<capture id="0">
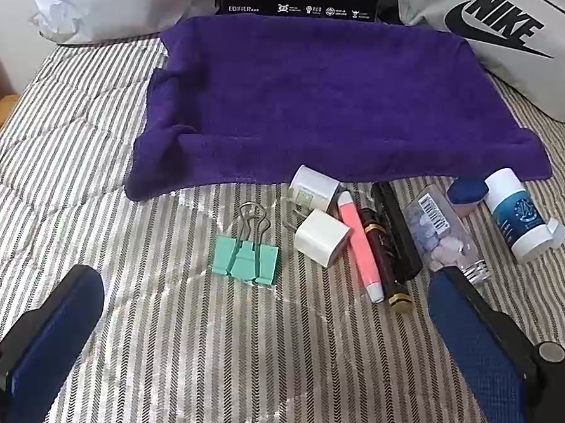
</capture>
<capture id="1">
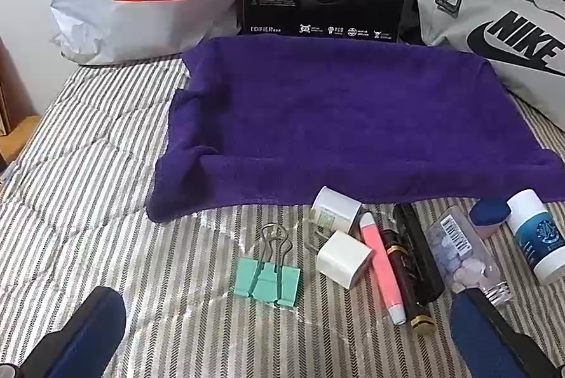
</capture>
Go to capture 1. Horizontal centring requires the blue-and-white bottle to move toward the left.
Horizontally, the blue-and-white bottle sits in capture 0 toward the right.
